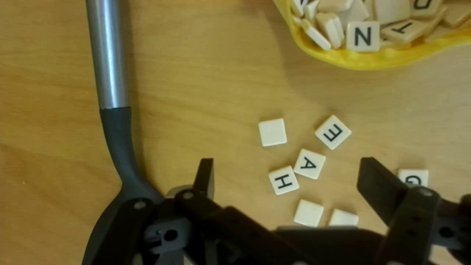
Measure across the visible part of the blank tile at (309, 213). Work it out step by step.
Real size ≈ 1.8 cm
Edges: (296, 209), (320, 217)
Apparent size = √((320 − 296)² + (217 − 209)²) = 25 px
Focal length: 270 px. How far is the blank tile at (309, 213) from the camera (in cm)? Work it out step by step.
Distance = focal length × real size / apparent size = 270 × 1.8 / 25 = 19.4 cm
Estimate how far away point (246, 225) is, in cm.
8.9
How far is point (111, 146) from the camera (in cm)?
19.5
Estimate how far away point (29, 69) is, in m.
0.22
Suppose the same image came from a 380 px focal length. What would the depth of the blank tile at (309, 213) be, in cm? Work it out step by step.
Distance = focal length × real size / apparent size = 380 × 1.8 / 25 = 27.4 cm
